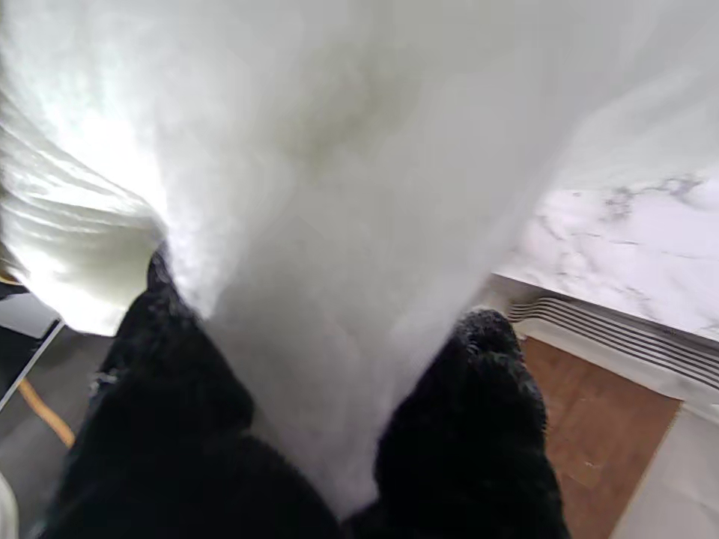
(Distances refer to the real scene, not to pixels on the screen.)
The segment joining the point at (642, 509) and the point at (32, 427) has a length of 1.064m.
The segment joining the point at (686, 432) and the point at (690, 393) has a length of 0.039m.
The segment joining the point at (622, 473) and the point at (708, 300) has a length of 0.192m.
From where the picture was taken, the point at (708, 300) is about 0.371m away.
